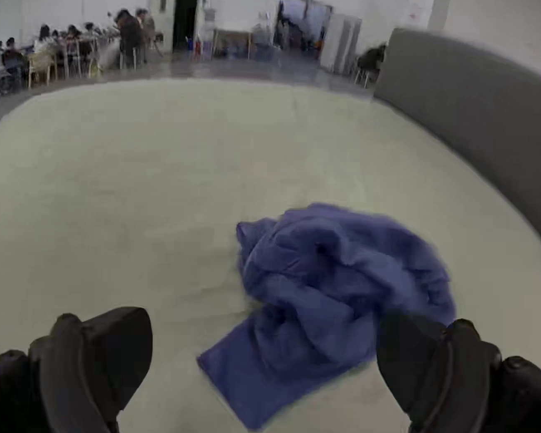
Check if point x=417, y=261 is closer to camera than point x=312, y=101. Reply YES or NO.
YES.
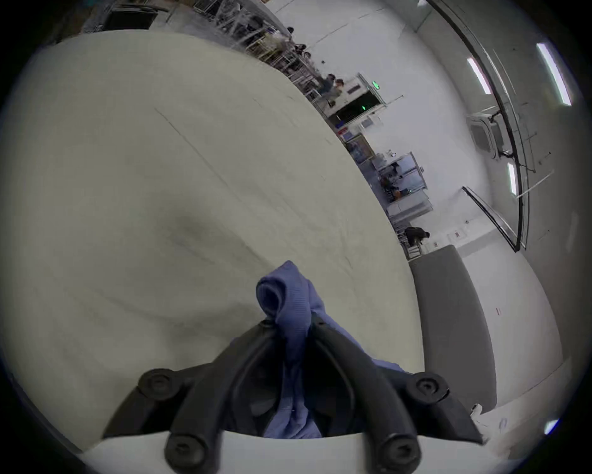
Check if point x=287, y=157 is closer to camera than point x=202, y=310. Reply YES or NO.
NO.
